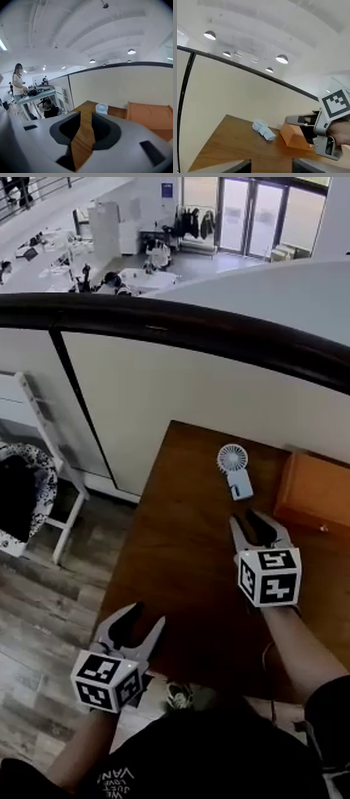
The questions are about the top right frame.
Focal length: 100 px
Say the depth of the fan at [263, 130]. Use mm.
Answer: About 424 millimetres.
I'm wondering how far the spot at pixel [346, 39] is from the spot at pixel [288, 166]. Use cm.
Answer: About 363.0 centimetres.
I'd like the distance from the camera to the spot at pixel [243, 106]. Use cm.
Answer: About 55.0 centimetres.
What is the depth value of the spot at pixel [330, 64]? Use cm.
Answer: About 293.7 centimetres.
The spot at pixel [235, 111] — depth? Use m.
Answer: About 0.545 metres.
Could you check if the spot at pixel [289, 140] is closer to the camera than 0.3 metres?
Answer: No.
